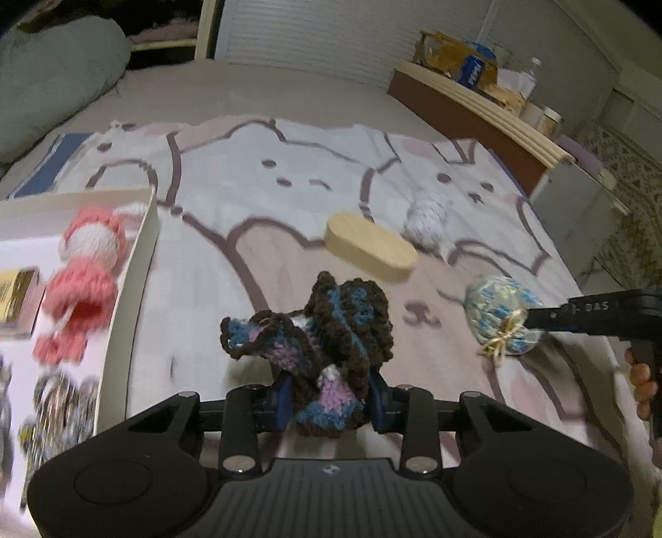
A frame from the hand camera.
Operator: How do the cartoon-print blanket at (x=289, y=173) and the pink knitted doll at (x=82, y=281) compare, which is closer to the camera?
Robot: The pink knitted doll is nearer.
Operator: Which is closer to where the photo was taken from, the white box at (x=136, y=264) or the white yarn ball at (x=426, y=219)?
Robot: The white box is in front.
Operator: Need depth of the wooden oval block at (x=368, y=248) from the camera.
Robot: 26.4 cm.
